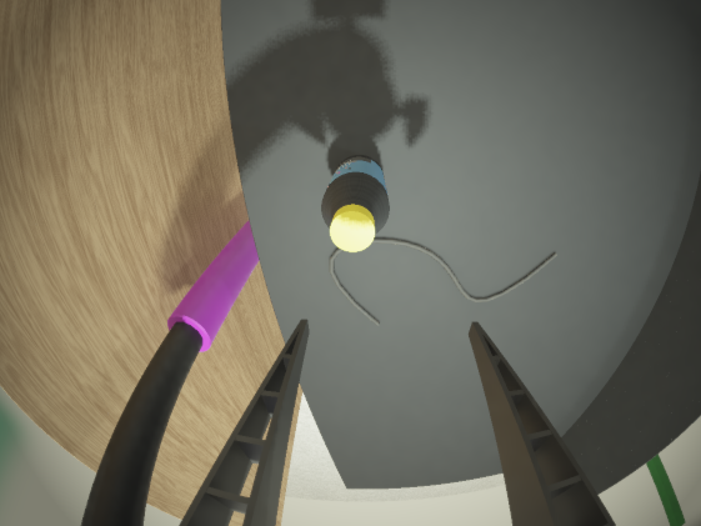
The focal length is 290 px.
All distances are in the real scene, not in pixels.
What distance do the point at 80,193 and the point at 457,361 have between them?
2.181 feet

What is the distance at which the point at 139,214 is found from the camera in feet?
1.378

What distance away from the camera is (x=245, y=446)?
7.4 centimetres

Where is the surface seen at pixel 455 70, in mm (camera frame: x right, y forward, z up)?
(107, 243, 202)

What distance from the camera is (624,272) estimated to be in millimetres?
352

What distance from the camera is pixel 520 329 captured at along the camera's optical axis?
422mm

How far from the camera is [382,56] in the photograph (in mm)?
243

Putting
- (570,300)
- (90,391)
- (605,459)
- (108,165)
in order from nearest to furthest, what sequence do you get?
(90,391) → (108,165) → (570,300) → (605,459)

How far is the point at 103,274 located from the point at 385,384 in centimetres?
51.9

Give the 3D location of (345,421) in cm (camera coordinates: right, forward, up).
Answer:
(-1.5, 58.9, -35.8)

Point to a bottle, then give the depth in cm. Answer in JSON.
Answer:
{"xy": [355, 196], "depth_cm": 20.4}

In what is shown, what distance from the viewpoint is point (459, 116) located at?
27.0 cm

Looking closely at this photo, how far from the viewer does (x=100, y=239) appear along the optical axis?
1.082ft

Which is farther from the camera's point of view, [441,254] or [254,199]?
[441,254]

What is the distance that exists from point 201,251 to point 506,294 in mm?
641

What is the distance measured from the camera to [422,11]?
0.696 feet

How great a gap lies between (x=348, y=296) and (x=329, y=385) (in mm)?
224

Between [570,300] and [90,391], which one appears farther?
[570,300]
